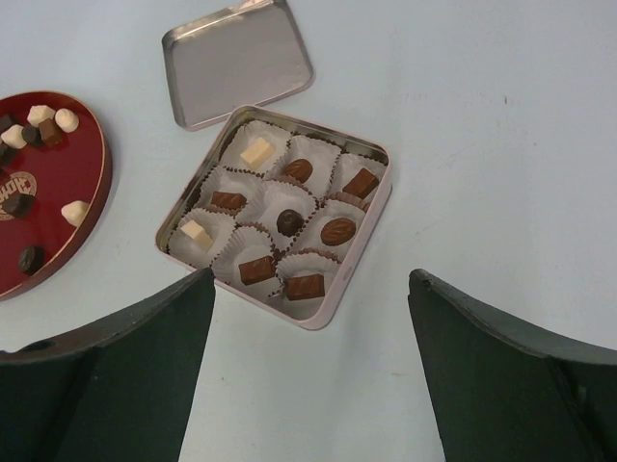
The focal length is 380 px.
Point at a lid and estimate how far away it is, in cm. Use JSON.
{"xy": [241, 55], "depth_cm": 50.2}
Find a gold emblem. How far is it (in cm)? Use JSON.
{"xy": [22, 182], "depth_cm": 48.8}
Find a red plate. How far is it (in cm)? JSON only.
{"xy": [63, 173], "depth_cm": 48.0}
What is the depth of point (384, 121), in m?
0.423
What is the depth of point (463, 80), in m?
0.422
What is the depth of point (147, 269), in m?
0.411
